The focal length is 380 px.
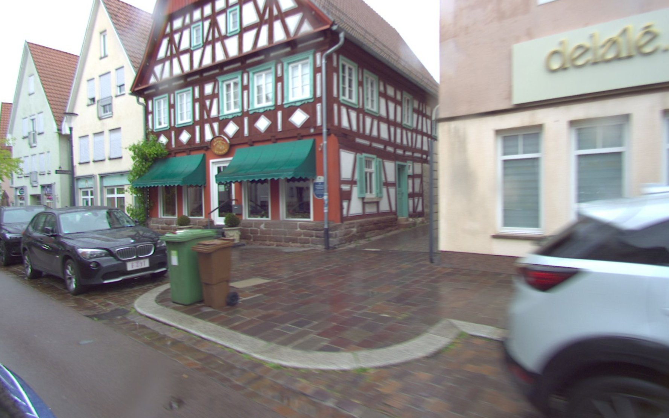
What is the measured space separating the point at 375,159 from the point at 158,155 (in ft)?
27.3

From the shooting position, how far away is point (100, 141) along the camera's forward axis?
19.0m

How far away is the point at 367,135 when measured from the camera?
12261 millimetres

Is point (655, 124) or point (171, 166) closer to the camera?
point (655, 124)

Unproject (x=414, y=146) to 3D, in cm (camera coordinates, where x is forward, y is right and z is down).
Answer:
(1599, 337, -255)

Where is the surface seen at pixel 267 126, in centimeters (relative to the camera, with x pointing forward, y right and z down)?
(1164, -210, -251)

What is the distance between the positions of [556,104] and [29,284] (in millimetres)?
10326

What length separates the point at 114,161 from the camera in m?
18.2

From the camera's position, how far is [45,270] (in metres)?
7.28

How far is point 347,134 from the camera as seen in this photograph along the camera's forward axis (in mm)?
11205

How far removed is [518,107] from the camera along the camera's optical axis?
6.61 m

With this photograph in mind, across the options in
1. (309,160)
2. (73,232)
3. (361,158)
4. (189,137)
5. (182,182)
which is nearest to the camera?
(73,232)

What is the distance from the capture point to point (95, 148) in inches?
756

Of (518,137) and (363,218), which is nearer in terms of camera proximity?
(518,137)

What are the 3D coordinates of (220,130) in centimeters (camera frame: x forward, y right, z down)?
(1283, -396, -265)

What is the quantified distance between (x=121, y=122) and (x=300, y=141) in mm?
11629

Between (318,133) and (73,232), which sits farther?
(318,133)

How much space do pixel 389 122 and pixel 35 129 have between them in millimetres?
25923

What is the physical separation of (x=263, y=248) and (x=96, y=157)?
43.6 ft

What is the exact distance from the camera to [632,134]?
583 centimetres

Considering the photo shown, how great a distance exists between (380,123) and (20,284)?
10.8 meters

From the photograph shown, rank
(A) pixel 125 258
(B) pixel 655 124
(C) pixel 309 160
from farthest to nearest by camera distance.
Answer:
(C) pixel 309 160
(A) pixel 125 258
(B) pixel 655 124

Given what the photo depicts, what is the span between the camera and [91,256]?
633cm
